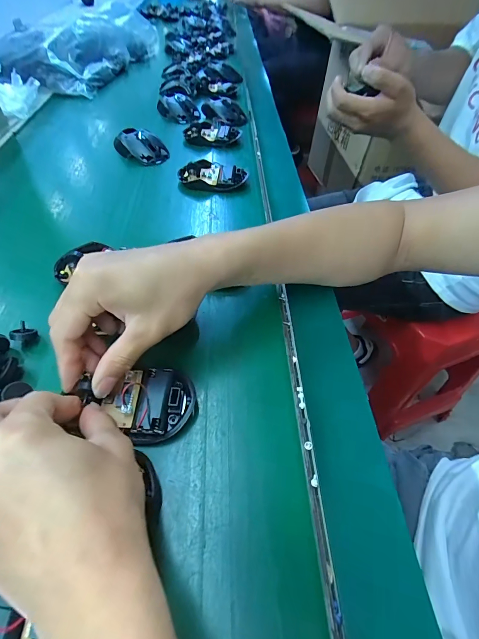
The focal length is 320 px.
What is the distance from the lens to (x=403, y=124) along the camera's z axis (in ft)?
1.456

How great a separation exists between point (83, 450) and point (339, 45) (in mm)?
982

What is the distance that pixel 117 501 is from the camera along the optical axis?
145 mm

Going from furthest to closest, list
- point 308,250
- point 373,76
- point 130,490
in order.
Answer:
point 373,76 → point 308,250 → point 130,490

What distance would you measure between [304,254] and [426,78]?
0.552m

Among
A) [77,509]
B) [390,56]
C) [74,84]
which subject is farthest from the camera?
[74,84]

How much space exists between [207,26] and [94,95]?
2.193 feet

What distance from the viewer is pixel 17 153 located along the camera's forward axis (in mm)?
577

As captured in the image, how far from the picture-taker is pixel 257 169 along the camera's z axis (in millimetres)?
493

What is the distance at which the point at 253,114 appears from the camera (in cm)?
61.0

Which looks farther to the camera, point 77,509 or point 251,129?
point 251,129

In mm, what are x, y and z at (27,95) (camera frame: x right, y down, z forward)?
(-388, -409, 580)

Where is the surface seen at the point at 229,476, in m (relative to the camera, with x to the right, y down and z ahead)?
(-0.007, 0.105, 0.212)

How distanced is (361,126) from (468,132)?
0.182 meters

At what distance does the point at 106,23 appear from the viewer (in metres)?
0.740

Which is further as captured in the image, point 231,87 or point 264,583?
point 231,87

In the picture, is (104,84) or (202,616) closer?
(202,616)

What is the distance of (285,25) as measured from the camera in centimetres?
178.4

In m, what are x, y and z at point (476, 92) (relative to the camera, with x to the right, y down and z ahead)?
(0.371, -0.356, 0.497)

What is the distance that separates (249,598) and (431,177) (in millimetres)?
542

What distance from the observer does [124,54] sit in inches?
31.03

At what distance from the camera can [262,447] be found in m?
0.228

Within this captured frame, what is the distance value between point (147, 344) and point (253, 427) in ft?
0.323
